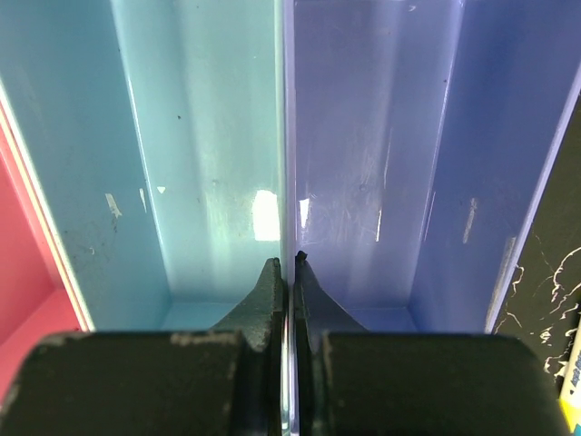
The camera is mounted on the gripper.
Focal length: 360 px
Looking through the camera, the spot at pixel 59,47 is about 115 mm away.
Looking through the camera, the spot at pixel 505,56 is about 120 mm away.
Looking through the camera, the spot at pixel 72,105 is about 120 mm away.
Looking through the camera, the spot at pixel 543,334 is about 223 mm away.
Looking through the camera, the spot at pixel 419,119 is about 159 mm away.
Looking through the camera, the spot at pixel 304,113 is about 159 mm away.
